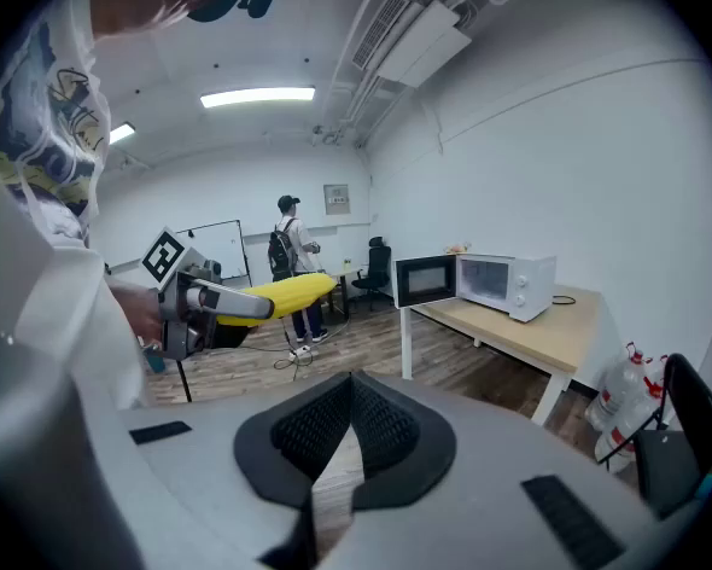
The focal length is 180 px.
Input: In terms of distance from the camera, does the microwave near 496,281 exceed the corn near 282,294?
Output: Yes
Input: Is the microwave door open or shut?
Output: The microwave door is open.
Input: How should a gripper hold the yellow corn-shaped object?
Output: Grip it firmly but gently around its body so it doesn't slip or get squashed.
Input: How far away from the viewer does the surface at 466,277 sit, in millimeters? A rough figure will do.
Output: 890
Input: The surface at 260,295 — depth, in millimeters? A rough figure will do.
Output: 198
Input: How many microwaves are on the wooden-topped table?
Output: Just one.
